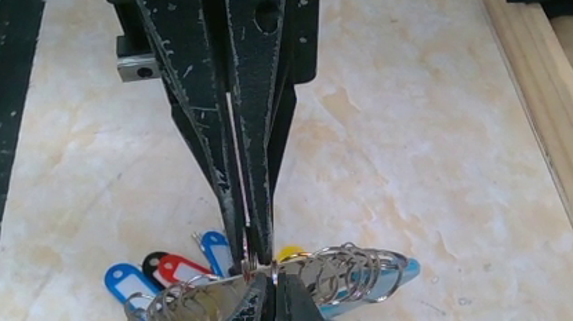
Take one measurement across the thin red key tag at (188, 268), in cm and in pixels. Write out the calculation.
True span ≈ 3.2 cm
Endpoints: (159, 268), (209, 268)
Span in pixels = 209 - 159 = 50 px
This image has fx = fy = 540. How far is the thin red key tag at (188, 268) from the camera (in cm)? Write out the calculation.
Distance from the camera = focal length × true span / span in pixels = 540 × 3.2 / 50 = 34.6 cm
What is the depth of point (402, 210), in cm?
41.3
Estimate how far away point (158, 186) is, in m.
0.38
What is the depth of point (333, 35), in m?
0.50
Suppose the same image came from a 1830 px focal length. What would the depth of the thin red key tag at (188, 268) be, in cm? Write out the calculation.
Distance from the camera = focal length × true span / span in pixels = 1830 × 3.2 / 50 = 117.1 cm
